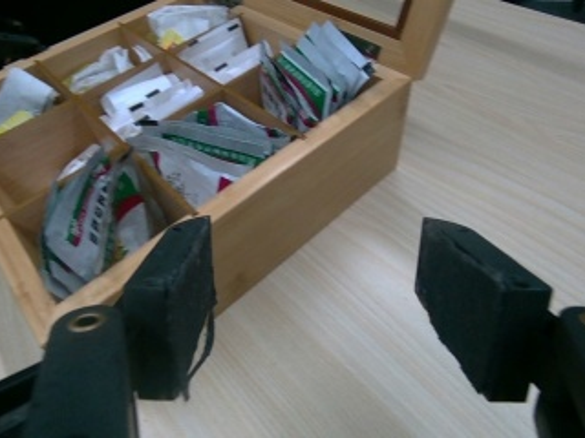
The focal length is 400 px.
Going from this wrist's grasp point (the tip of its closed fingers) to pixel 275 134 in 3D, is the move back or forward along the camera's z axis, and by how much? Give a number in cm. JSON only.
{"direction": "forward", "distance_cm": 9.9}

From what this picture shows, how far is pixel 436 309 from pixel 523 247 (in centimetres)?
18.5

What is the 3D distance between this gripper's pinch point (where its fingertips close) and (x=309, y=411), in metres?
0.12

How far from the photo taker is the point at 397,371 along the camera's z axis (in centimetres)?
20.5

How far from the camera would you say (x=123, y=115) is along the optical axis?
0.26m

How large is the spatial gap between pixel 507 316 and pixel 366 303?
16.1cm

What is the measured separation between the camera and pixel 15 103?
0.865 feet

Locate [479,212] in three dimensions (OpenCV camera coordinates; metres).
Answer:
(0.123, -0.004, 0.264)

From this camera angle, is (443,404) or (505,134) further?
(505,134)

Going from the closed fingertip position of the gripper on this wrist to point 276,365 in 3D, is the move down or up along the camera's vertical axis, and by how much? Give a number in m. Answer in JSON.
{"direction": "down", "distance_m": 0.071}

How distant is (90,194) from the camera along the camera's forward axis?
198 millimetres

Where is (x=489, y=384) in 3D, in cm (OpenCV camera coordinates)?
(3.7, 3.1, 7.6)

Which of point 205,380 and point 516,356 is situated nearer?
point 516,356

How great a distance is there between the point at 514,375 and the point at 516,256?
191 millimetres

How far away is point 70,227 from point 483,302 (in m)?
0.17

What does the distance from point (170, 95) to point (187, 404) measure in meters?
0.19

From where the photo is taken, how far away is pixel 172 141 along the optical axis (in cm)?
21.0

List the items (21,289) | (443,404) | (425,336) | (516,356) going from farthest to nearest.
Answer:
(425,336) > (443,404) > (21,289) > (516,356)

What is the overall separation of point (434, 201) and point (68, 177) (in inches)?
8.81

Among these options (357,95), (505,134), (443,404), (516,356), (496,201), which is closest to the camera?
(516,356)

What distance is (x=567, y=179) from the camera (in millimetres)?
276

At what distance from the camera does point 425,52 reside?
0.754 ft

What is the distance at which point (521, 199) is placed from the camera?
268mm

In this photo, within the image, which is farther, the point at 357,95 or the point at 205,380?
the point at 357,95

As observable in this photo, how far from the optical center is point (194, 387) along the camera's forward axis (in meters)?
0.20

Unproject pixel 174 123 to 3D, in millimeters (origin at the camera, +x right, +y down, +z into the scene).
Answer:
(-64, -52, 212)

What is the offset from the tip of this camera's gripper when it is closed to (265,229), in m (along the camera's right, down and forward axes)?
(-0.020, -0.001, 0.101)
